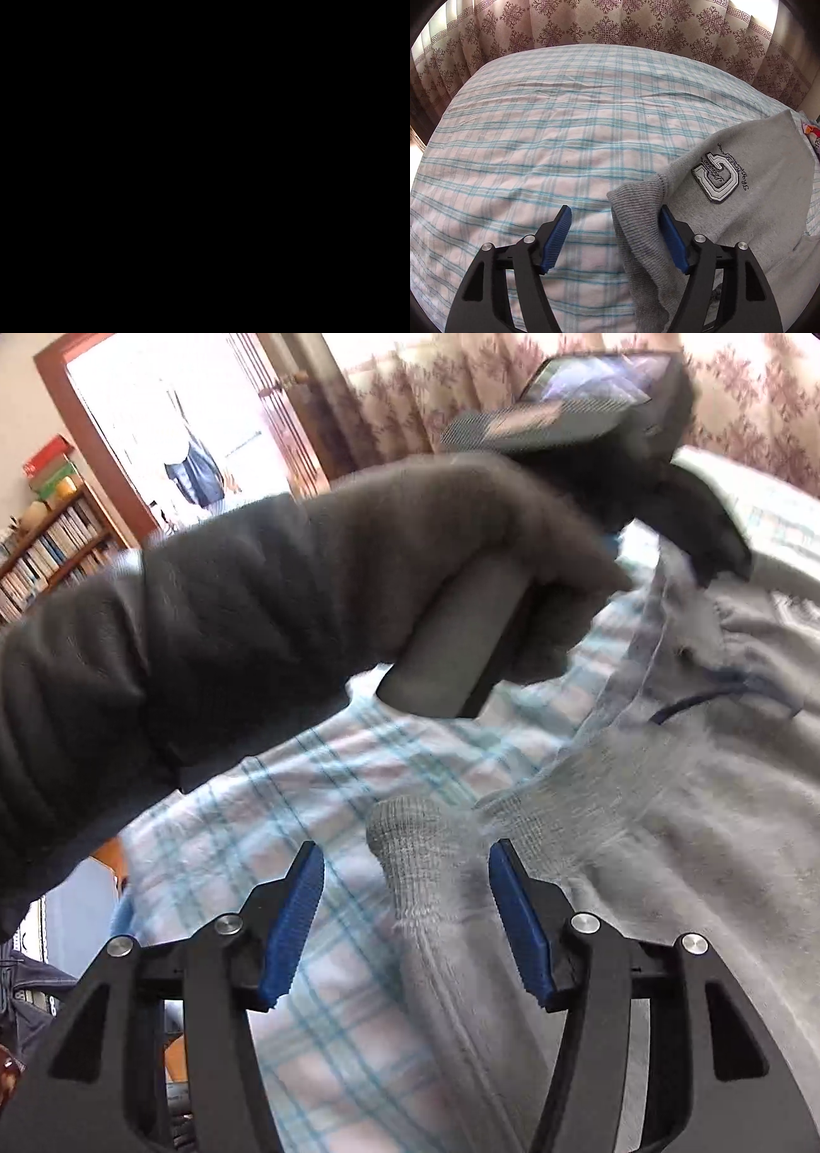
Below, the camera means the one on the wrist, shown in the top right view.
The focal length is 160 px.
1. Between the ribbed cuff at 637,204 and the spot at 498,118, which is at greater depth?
The spot at 498,118 is more distant.
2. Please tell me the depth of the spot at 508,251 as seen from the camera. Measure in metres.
The spot at 508,251 sits about 0.061 m away.
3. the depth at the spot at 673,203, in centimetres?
Around 14.2 cm.
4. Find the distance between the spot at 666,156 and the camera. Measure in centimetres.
Approximately 17.7 cm.
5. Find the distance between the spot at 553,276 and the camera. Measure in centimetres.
10.2 cm from the camera.
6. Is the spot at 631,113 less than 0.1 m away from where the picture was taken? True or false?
False.
